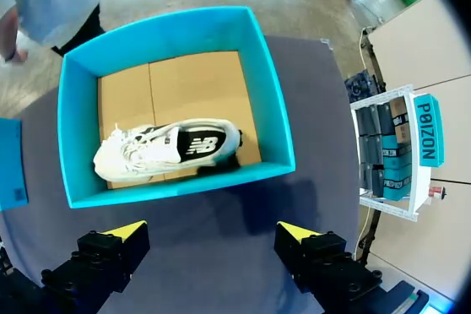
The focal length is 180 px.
<question>With y measured upward from the image's bottom edge, which of the teal shoebox at <207, 29> or the shoe at <139, 153> comes first when sorting by y ascending?</question>
<answer>the shoe</answer>
<question>Should a rope on the shoe at <139, 153> be pulled rightwards to centre it in the frame?</question>
<answer>yes</answer>
